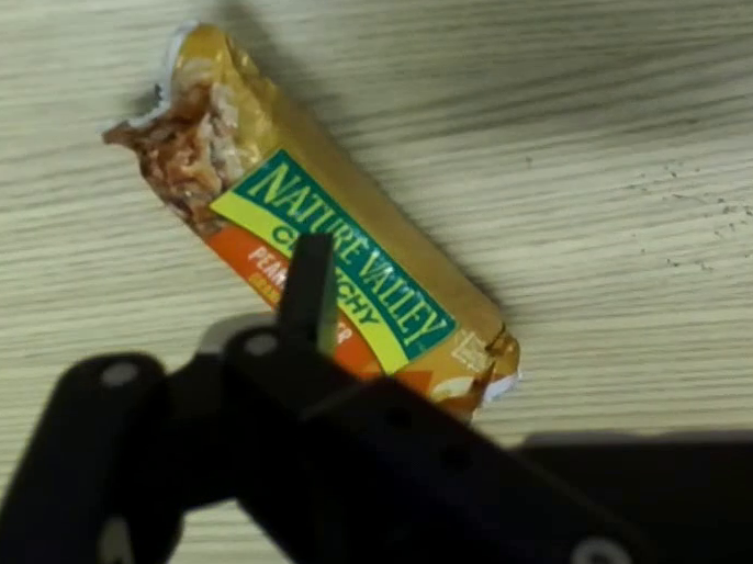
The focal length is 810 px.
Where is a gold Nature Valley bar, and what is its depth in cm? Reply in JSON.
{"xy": [379, 268], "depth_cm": 21.6}
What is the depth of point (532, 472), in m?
0.08
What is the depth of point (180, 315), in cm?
24.8
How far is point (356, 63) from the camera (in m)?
0.21
